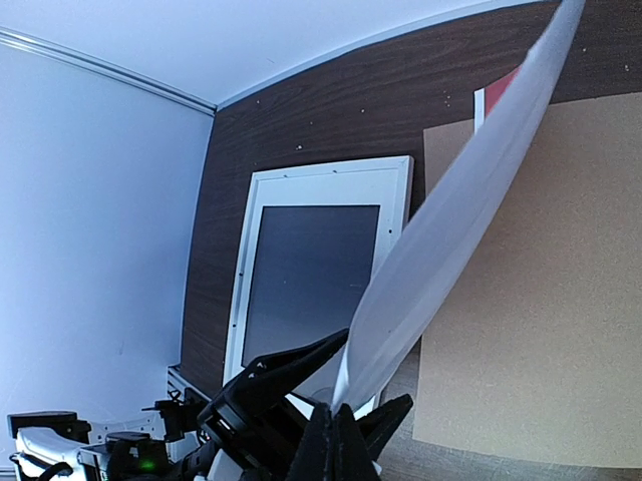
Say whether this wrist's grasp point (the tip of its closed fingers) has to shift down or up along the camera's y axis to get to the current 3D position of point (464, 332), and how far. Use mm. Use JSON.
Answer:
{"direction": "down", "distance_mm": 52}

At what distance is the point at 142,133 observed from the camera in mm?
756

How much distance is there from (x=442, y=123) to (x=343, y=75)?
0.743 feet

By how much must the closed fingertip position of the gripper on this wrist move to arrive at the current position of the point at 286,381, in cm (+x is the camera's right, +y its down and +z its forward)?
(-2.3, 2.4, 8.4)

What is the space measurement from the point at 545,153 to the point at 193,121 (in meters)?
0.855

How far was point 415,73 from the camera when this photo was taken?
451mm

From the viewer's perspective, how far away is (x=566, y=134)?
0.304 m

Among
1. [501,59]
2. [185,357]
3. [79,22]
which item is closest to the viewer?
[501,59]

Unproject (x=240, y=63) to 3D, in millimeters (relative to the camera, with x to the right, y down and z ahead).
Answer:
(-189, -387, 668)

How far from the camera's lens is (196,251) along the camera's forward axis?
785 millimetres

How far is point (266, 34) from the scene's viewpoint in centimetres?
56.3

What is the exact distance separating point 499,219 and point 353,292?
0.217 metres

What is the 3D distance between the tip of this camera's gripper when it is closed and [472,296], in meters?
0.312

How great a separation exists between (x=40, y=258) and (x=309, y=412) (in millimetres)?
654

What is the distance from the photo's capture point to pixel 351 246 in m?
0.481

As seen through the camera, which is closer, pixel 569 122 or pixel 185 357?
pixel 569 122

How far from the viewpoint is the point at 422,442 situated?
36.0cm

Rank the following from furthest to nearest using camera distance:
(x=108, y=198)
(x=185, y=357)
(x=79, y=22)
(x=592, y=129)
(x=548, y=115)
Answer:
(x=185, y=357) → (x=108, y=198) → (x=79, y=22) → (x=548, y=115) → (x=592, y=129)

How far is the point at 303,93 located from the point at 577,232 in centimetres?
52.2

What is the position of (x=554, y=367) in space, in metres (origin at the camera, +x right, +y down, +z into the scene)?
(0.237, 0.134, 0.281)

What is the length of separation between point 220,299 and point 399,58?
571mm

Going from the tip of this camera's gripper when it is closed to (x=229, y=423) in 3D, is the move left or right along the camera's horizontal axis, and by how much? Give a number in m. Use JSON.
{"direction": "left", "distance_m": 0.057}

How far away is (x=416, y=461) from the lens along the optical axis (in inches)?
14.08

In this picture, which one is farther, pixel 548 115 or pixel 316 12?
pixel 316 12

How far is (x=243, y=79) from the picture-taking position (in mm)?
728

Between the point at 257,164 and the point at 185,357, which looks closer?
the point at 257,164

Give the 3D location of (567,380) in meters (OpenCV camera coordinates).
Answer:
(0.249, 0.146, 0.269)
